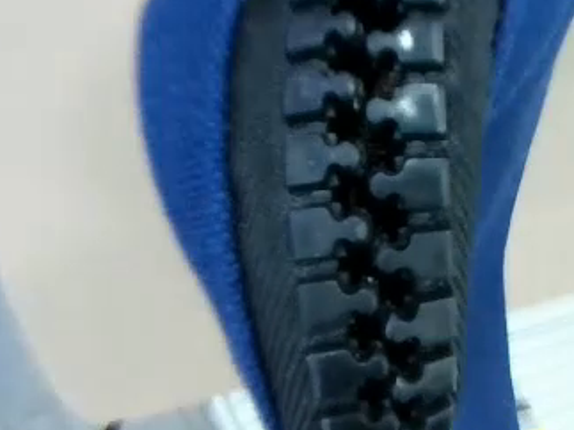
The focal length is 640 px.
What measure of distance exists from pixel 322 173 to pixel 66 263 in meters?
0.40

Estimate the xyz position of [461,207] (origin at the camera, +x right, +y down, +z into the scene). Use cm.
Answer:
(1.9, -0.1, 6.8)

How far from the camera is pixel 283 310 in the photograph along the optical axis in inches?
2.79

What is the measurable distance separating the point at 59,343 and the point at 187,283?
11.4 centimetres

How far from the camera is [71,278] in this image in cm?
43.6

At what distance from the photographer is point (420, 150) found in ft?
0.22

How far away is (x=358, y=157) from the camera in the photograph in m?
0.07

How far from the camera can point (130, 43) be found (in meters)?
0.38

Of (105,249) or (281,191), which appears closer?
(281,191)

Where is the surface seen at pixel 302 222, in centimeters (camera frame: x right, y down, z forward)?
(0.2, 0.1, 6.8)

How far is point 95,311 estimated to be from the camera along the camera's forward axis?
445 mm

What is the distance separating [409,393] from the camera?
71 mm

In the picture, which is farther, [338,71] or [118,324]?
[118,324]

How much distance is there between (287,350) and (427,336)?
0.02m

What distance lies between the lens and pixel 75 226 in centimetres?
42.3

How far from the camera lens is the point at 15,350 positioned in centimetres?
144.3

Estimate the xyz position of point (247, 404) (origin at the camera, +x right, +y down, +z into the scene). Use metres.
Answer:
(-0.043, 0.190, 0.635)

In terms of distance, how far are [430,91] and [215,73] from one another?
0.93 inches

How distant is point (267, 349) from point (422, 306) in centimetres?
1.8

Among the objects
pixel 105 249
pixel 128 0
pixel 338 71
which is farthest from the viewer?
pixel 105 249

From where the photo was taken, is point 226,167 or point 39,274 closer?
point 226,167

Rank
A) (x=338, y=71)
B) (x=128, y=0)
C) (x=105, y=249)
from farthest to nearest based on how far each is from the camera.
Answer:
(x=105, y=249) → (x=128, y=0) → (x=338, y=71)
